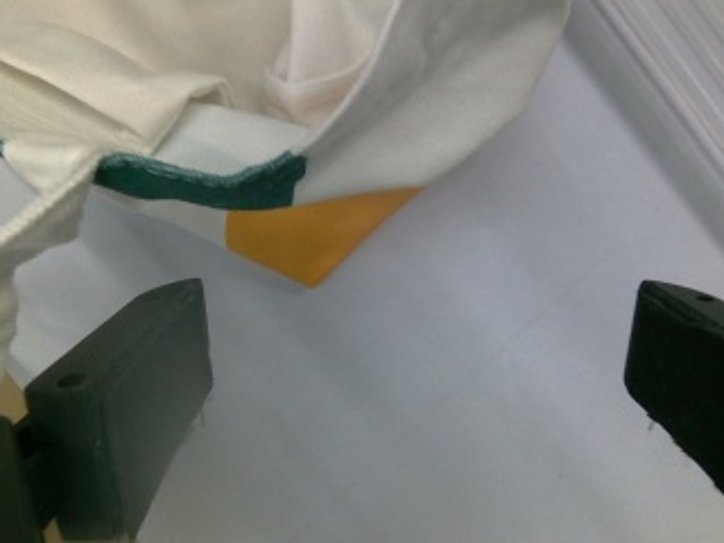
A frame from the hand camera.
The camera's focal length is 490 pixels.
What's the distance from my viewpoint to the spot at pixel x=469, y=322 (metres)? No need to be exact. Roughly 0.20 metres from the viewpoint.
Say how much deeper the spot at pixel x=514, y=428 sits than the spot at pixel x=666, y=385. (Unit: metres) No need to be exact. 0.11 metres more distance.
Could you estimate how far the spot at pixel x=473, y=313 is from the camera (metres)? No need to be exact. It's 0.20 metres away.
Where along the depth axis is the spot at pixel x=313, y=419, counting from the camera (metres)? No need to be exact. 0.20 metres or so.
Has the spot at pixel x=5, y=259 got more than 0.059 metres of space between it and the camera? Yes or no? yes
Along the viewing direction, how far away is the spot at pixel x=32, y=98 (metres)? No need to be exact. The depth is 0.13 metres.
